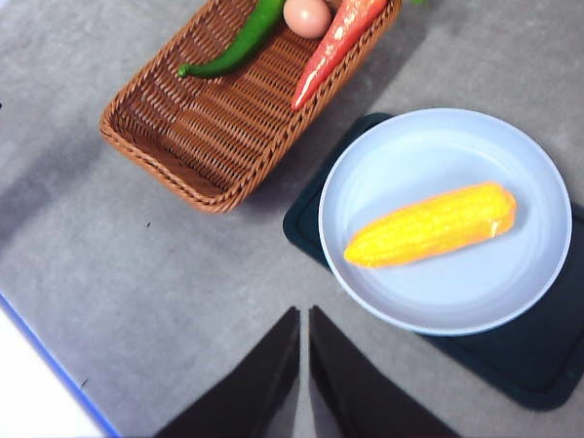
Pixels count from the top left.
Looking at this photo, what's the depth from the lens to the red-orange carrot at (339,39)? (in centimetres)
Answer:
That's 41.6cm.
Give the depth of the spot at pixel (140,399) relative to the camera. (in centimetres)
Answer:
39.2cm, roughly.
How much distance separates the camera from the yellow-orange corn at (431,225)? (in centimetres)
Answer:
Maybe 33.9cm.
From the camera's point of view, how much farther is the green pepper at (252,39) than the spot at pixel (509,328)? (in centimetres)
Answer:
14.2cm.
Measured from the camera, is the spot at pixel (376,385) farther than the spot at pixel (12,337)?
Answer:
No
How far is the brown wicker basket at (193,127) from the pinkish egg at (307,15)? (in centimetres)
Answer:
Best guess: 16.9cm.
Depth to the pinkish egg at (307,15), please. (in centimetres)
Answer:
The depth is 45.8cm.
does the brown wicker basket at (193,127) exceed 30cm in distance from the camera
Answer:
Yes
